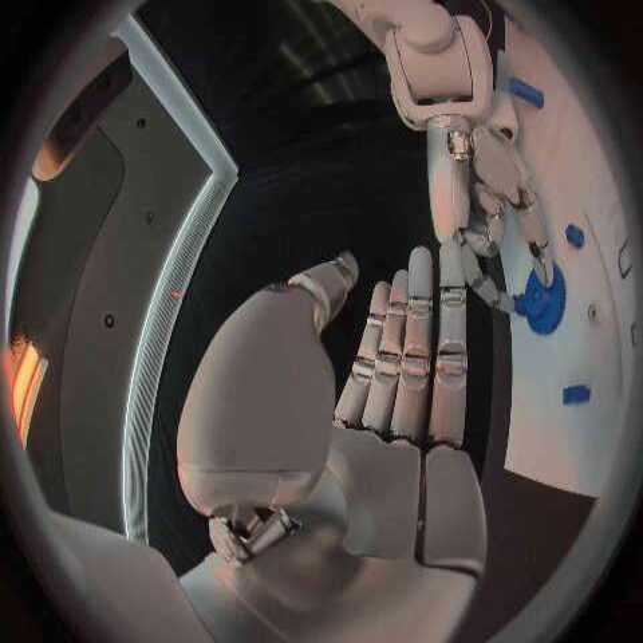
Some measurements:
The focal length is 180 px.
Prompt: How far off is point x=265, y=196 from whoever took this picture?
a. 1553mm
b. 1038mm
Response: b

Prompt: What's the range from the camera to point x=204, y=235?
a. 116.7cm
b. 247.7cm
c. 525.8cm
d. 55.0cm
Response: a

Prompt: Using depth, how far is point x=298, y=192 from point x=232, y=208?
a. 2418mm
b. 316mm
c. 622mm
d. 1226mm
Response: c

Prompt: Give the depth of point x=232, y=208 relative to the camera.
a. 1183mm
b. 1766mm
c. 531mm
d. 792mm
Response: a

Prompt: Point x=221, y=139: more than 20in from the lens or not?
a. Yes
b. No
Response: a

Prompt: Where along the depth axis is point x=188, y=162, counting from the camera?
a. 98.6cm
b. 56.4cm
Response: a

